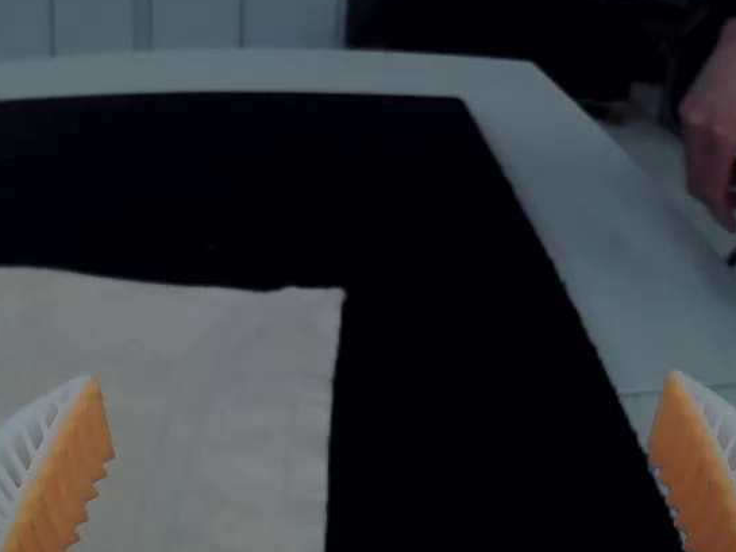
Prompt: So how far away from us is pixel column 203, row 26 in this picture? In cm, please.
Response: 320.2

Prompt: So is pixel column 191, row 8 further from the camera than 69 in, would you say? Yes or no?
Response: Yes.

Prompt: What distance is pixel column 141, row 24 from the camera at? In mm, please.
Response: 3144

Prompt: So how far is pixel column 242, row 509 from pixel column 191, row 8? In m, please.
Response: 3.211

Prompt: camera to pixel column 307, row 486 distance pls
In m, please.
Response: 0.341

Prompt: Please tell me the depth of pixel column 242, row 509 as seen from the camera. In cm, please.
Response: 32.5

